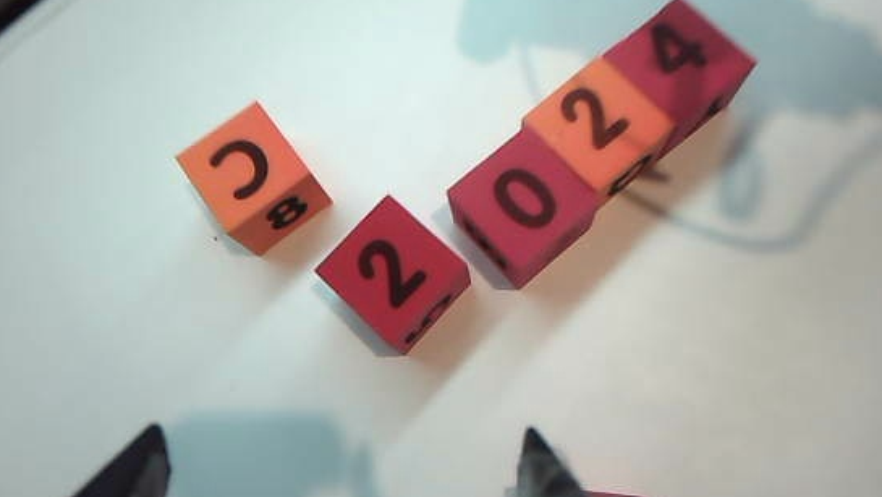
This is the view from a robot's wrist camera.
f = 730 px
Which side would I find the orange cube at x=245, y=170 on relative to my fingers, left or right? Left.
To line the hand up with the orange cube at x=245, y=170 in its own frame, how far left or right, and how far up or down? 3.0 inches to the left, 3.9 inches down.
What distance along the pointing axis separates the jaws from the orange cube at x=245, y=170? 9.7 inches.
